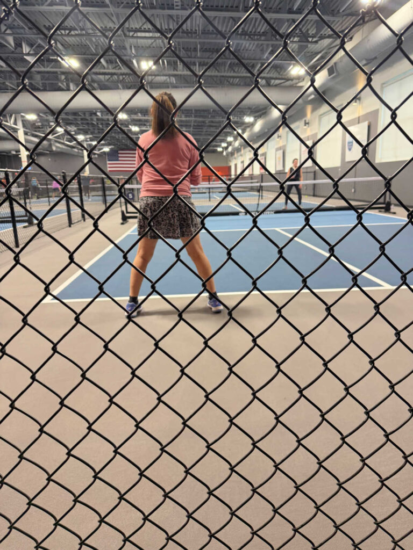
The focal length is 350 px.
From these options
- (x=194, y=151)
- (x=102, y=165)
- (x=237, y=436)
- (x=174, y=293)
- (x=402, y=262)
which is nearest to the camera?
(x=237, y=436)

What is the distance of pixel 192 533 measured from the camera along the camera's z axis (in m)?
1.21

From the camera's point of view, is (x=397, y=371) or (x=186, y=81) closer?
(x=397, y=371)

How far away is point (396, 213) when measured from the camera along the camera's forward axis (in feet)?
27.2

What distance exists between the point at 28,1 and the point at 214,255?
831 centimetres

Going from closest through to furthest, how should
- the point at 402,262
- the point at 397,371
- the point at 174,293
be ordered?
the point at 397,371 < the point at 174,293 < the point at 402,262

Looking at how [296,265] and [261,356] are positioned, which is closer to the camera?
[261,356]

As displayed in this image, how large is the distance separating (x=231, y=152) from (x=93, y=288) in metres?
36.0

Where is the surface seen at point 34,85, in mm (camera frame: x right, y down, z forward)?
(-7277, -8004, 14695)

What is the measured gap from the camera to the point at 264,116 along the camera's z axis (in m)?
19.8

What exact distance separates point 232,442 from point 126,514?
0.51 m

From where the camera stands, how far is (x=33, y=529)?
120 centimetres

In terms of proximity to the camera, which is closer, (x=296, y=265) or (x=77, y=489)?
(x=77, y=489)

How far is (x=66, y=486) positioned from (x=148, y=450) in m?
0.33

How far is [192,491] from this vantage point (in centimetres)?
134

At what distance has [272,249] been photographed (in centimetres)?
521

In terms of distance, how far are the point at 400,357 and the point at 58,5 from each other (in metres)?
11.1

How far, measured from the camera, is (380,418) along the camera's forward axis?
1.64m

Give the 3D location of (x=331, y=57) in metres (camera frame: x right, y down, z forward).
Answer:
(0.29, -0.51, 0.81)

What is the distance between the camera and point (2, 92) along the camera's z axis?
14.9m

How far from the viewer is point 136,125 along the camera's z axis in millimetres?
24156

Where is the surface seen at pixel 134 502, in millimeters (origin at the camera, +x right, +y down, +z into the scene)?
(-267, 841, 1285)

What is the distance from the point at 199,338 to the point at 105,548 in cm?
141
